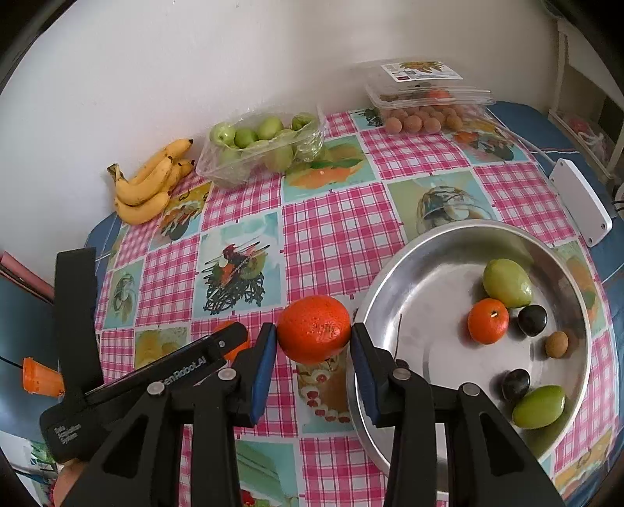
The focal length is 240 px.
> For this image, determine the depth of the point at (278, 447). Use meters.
The point at (278, 447) sits about 0.166m away.
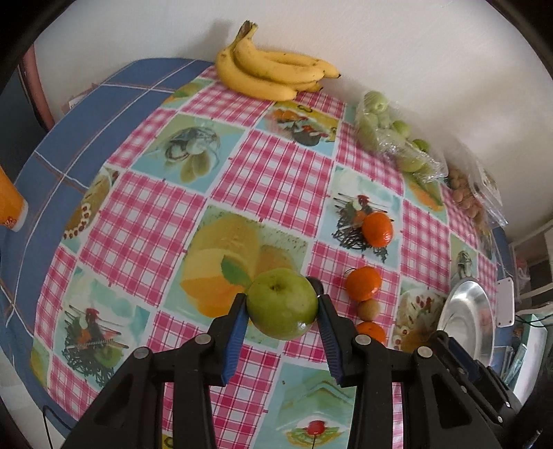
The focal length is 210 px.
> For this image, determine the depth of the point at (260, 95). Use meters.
The point at (260, 95) sits about 0.283m away.
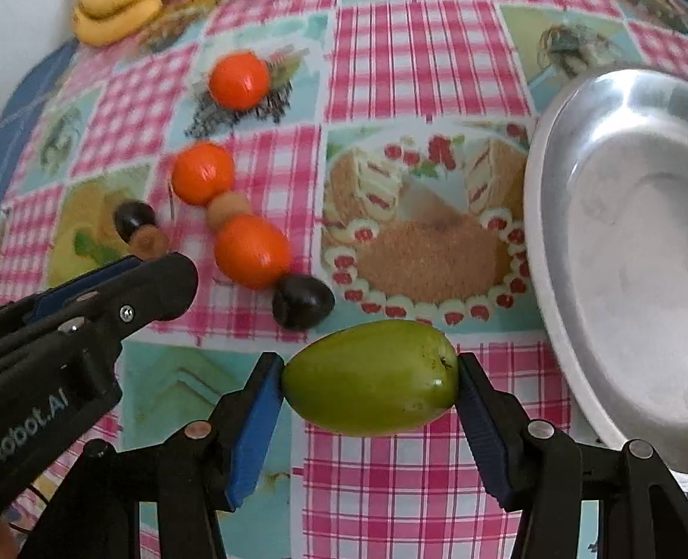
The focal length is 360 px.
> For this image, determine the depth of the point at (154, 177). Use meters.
The point at (154, 177) sits about 0.218m away.
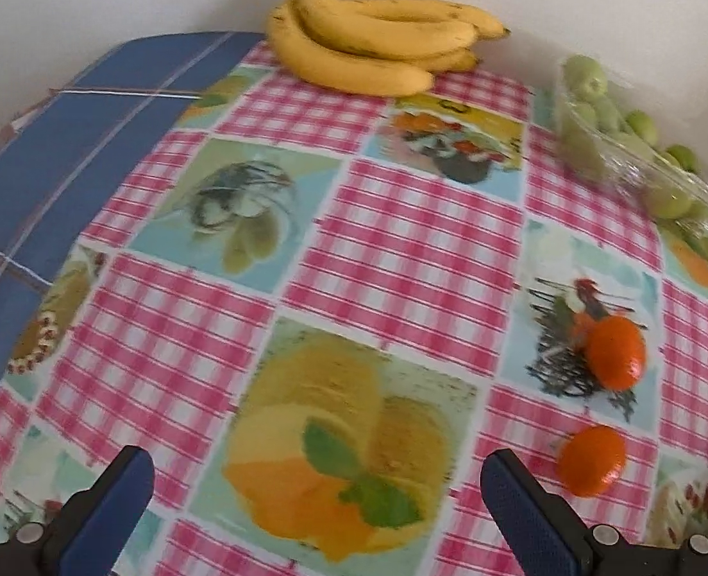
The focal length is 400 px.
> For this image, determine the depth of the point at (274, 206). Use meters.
The point at (274, 206) sits about 0.249m away.
